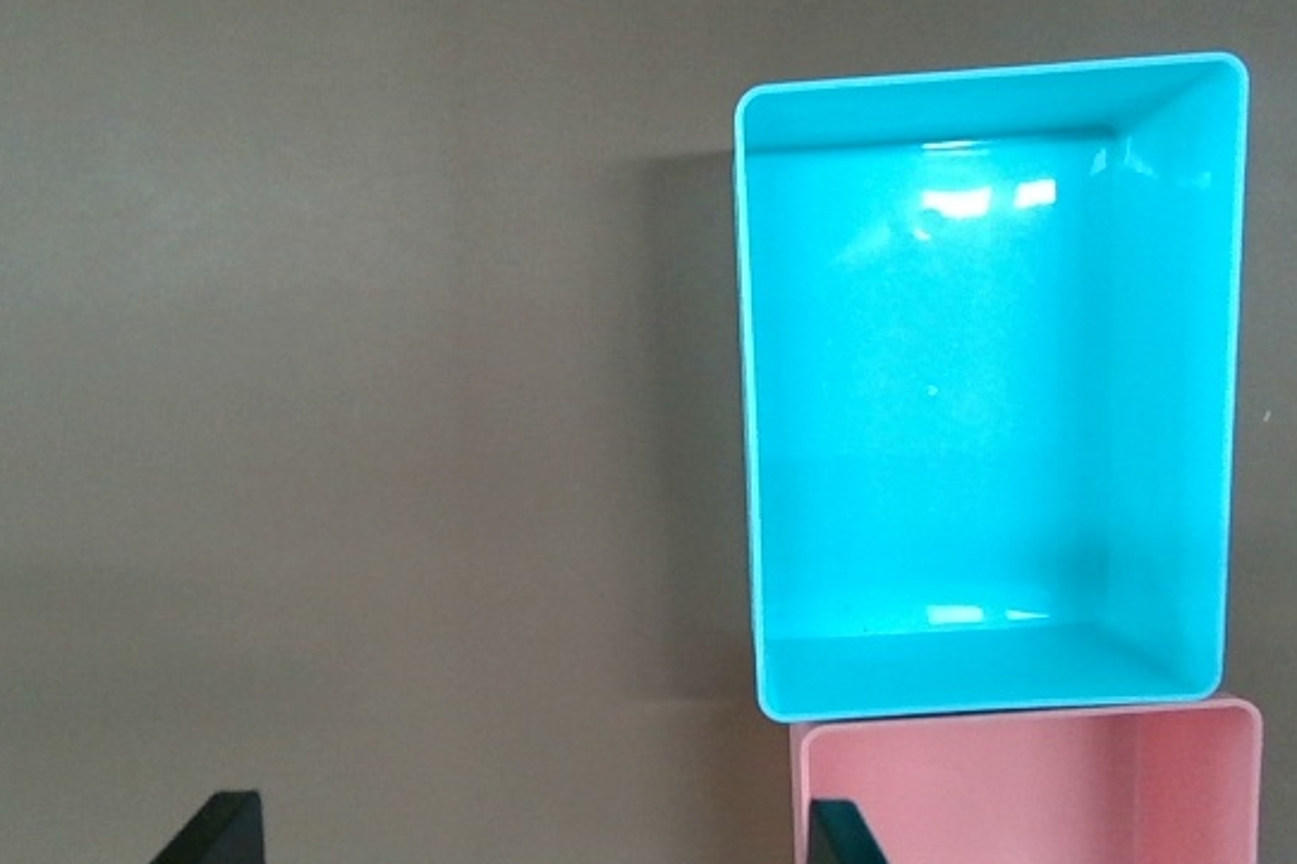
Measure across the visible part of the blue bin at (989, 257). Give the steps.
True span ~ 32.4 cm
Opposite edges: (988, 70), (1013, 706)
Apparent span = sqrt((1013 - 988)**2 + (706 - 70)**2) = 636 px
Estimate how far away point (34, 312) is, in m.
0.57
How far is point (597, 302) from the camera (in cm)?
55.7
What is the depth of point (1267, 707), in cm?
58.3
